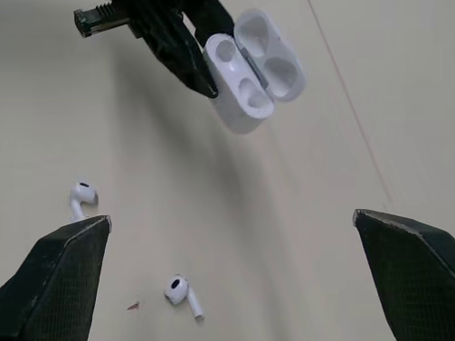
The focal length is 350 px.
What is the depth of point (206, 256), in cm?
24.1
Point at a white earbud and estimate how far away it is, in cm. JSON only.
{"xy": [82, 193], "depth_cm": 23.6}
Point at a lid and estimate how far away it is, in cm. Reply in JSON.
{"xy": [271, 56], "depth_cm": 20.7}
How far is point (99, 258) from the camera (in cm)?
9.6
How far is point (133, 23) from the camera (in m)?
0.221
